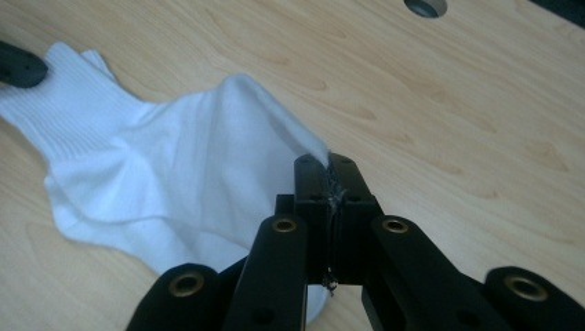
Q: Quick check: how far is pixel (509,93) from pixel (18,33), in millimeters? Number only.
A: 446
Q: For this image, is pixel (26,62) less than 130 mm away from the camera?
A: no
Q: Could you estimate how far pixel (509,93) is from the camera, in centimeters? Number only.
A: 28.6
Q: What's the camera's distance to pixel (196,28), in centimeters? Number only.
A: 27.7
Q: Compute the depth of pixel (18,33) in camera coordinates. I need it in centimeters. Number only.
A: 25.5
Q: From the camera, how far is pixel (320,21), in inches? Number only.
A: 11.7
